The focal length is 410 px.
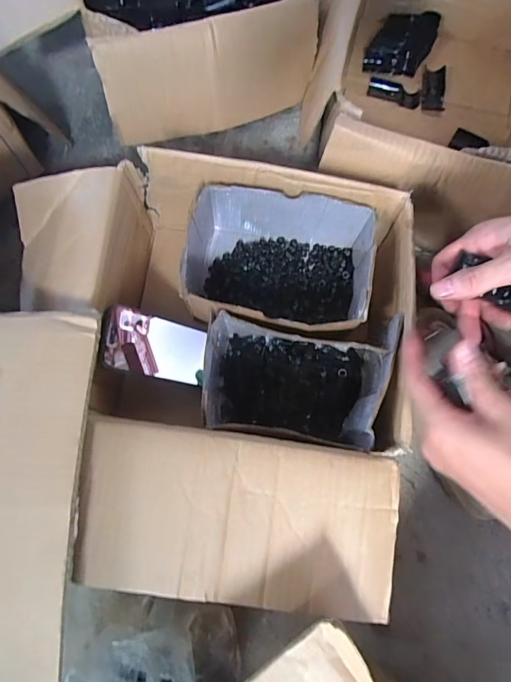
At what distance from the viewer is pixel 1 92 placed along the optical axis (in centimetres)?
49.9

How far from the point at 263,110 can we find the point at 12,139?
0.35 metres

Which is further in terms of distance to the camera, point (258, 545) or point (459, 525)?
point (459, 525)

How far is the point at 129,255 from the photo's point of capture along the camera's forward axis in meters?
0.48

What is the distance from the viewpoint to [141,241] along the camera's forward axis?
0.52 meters

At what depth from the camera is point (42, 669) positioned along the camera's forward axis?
305 millimetres

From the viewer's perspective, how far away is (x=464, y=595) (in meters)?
0.48

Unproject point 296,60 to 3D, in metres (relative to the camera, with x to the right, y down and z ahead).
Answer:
(0.060, -0.411, 0.605)

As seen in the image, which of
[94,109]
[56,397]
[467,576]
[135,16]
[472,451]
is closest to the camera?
[472,451]

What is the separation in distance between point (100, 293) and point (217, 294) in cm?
14.8

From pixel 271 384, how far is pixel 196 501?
0.17 meters

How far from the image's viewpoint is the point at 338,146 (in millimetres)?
496

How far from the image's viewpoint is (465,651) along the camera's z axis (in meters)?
0.46

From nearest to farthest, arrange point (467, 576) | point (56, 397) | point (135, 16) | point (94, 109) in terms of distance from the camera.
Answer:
point (56, 397)
point (467, 576)
point (135, 16)
point (94, 109)

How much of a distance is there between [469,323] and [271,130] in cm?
45.2

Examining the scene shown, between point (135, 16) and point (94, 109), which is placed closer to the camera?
point (135, 16)

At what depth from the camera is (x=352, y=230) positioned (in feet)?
1.71

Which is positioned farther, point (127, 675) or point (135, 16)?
point (135, 16)

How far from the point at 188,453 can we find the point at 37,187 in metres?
0.35

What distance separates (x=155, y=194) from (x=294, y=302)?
222mm

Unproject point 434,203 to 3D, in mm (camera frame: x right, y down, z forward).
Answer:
(225, -172, 515)

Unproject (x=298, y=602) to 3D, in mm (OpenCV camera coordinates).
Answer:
(36, 223, 352)

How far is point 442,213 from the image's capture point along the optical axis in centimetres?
52.3
